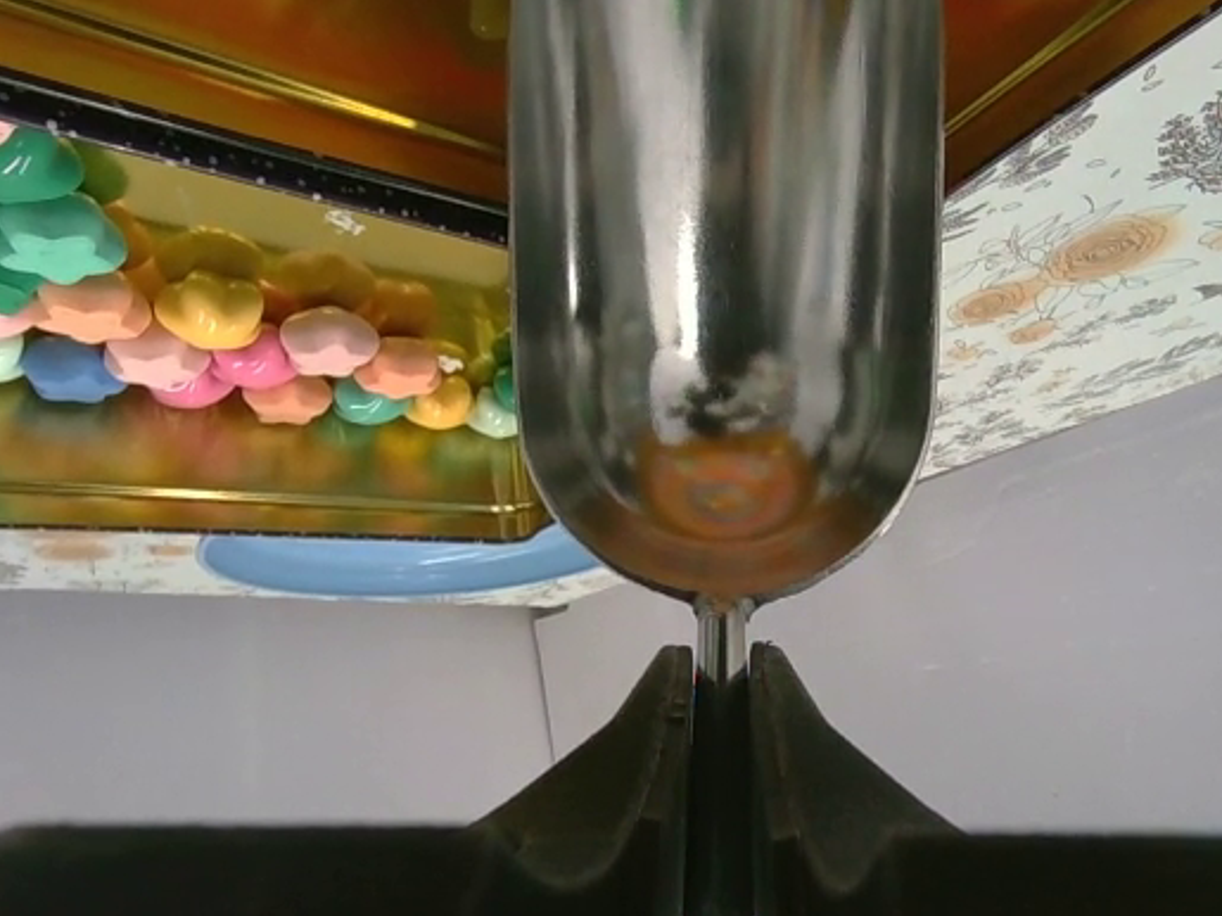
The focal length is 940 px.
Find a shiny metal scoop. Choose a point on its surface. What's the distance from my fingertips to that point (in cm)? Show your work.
Where the fingertips would meet: at (723, 648), depth ≈ 14.9 cm
Shiny metal scoop: at (727, 257), depth ≈ 12.2 cm
Ahead = object depth − fingertip depth = 12.2 − 14.9 = -2.7 cm
Right of the fingertips ≈ 0.1 cm
Down from the fingertips ≈ -5.5 cm
Straight-line distance = √(ahead² + right² + down²) = √((-2.7)² + 0.1² + (-5.5)²) = 6.1 cm
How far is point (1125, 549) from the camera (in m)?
0.499
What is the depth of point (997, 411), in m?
0.440
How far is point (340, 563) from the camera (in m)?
0.451
